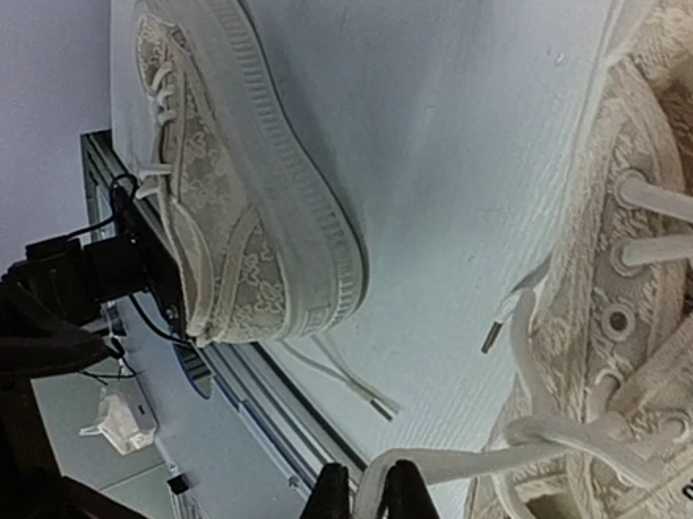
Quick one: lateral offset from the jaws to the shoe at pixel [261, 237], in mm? 54 mm left
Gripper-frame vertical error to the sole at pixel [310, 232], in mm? 43 mm down
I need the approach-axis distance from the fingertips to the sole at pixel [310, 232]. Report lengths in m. approx. 0.172 m
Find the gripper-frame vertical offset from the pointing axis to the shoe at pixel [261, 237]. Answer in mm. 41 mm down
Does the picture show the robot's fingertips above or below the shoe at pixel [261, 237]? below
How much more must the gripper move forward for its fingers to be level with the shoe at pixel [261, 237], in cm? approx. 16.3 cm
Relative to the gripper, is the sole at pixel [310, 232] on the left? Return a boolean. true
